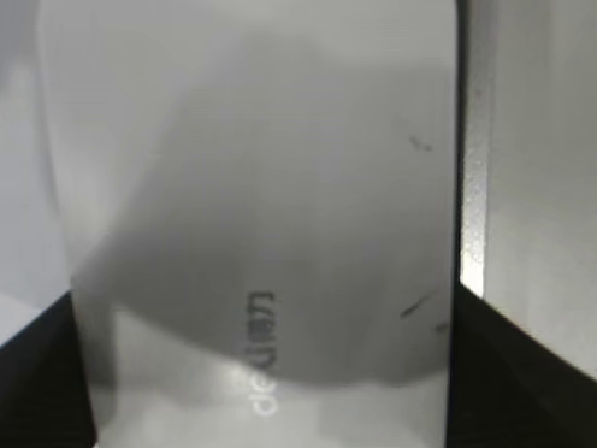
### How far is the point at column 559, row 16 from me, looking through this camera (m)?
Around 0.119 m.

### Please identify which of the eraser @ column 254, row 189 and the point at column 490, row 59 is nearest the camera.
The eraser @ column 254, row 189.

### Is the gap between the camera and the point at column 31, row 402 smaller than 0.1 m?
Yes.

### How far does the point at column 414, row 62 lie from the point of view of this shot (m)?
Around 0.085 m.

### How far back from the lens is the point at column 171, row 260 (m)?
Around 0.092 m.

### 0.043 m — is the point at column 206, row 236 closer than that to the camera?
No.

